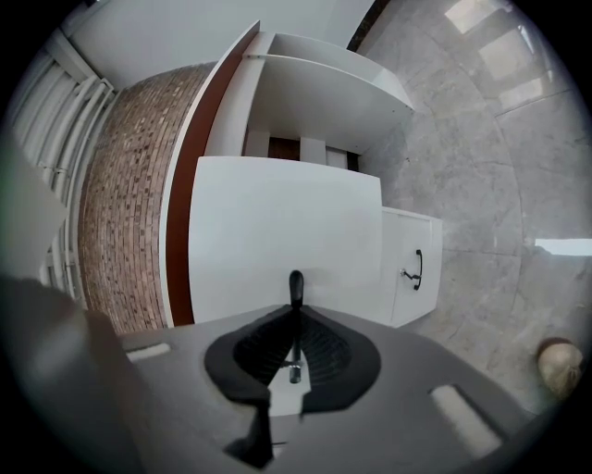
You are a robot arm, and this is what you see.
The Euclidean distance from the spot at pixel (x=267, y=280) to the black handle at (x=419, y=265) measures 45.8 cm.
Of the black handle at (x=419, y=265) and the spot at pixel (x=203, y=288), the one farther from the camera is the black handle at (x=419, y=265).
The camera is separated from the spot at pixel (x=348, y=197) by 13.5 cm.
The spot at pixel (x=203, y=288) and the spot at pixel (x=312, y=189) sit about 13.4 cm from each other.
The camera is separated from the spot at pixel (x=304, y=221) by 12.5 cm.
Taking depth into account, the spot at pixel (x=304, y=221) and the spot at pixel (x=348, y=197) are 5.3 cm apart.
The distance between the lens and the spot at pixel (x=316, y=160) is 74.7 cm.
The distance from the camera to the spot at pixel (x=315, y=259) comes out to 12.5 cm.
